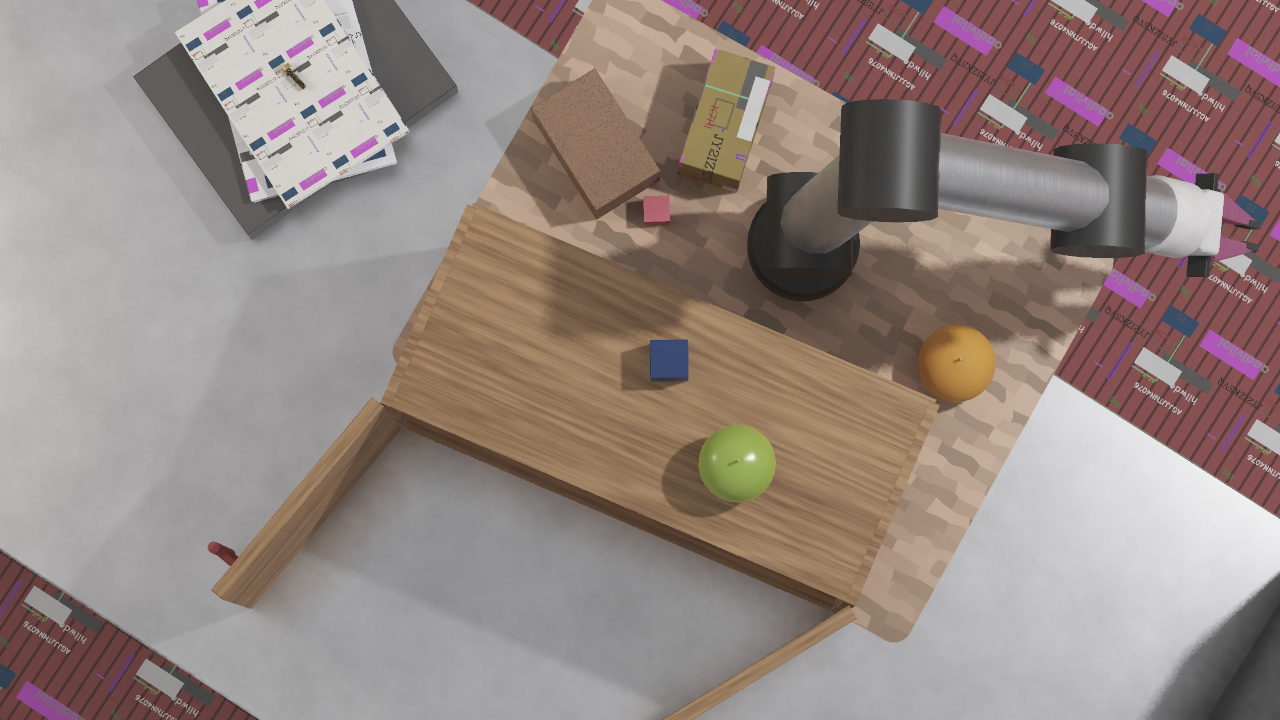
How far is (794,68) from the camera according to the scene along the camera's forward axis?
13.704 ft

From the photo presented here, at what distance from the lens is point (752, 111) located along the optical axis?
136.71 inches

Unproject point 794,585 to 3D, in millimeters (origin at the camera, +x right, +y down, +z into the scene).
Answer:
(150, 219, 3492)

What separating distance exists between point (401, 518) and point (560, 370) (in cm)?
32.3

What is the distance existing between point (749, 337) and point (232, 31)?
0.621 metres

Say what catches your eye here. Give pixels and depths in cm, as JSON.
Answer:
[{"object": "block", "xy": [669, 360], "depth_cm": 323.5}]

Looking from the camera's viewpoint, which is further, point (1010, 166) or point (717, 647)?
point (717, 647)

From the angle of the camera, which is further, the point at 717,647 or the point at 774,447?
the point at 717,647

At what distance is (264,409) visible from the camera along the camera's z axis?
3519mm

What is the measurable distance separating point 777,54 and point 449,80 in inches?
29.69

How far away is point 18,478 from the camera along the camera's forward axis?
3.511m

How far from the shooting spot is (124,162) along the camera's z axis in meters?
3.544

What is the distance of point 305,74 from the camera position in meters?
3.491

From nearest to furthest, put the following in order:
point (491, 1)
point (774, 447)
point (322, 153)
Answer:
point (774, 447) < point (322, 153) < point (491, 1)

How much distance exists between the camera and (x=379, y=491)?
11.518ft

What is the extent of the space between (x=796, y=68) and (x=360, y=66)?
824 mm

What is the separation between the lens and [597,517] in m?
3.508

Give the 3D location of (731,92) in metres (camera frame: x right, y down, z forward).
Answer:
(0.089, -0.259, 3.474)
